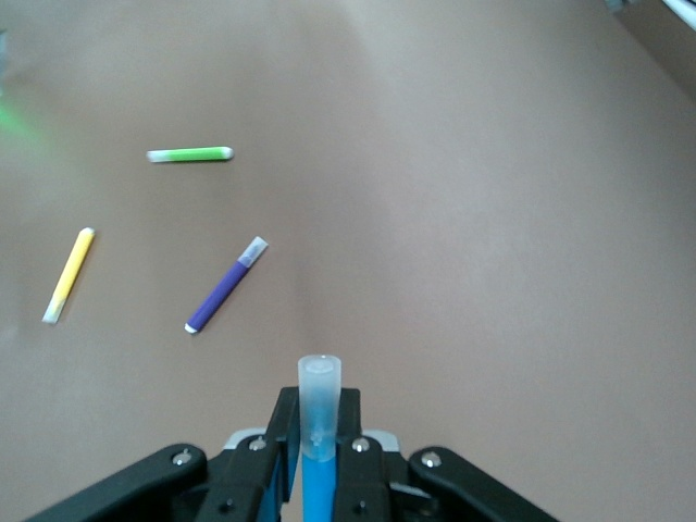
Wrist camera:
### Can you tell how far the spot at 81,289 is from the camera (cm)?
55.6cm

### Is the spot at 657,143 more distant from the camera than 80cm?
no

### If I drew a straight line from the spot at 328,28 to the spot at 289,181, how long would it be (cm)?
22.8cm

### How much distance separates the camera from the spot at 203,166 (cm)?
55.3cm

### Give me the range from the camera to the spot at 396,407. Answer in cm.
38.0cm

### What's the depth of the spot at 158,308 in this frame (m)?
0.503m

